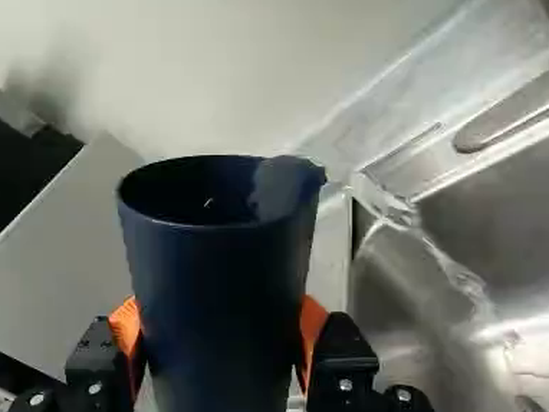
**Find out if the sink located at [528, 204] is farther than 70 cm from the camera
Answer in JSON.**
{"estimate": false}

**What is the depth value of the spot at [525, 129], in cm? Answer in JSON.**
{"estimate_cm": 37.2}

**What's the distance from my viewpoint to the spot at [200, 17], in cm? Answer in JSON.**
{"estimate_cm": 47.0}

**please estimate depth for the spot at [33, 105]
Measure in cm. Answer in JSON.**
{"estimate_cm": 58.5}

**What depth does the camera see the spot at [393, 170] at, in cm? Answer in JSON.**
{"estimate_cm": 48.4}

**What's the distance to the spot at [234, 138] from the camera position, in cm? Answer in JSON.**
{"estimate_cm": 57.5}

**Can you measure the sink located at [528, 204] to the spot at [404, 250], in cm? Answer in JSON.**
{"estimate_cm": 12.3}

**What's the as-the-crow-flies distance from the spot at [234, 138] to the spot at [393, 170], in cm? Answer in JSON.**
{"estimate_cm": 24.3}

